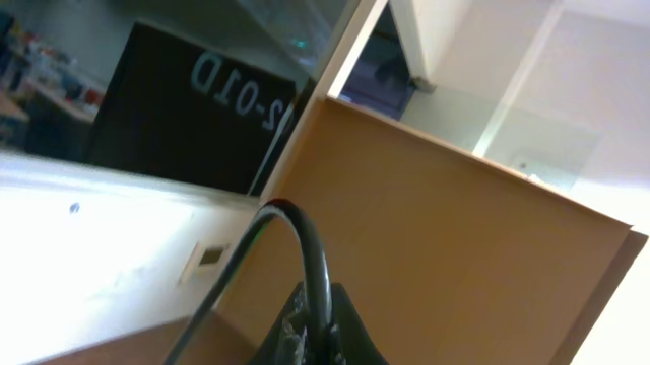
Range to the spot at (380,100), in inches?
approximately 79.4in
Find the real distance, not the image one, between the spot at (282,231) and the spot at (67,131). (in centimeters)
approximately 62.0cm
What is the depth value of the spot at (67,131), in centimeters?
approximately 55.4cm
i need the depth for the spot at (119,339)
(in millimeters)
approximately 779mm
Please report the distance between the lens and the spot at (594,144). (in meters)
approximately 1.553m
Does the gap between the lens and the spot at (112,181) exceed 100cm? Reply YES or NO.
NO
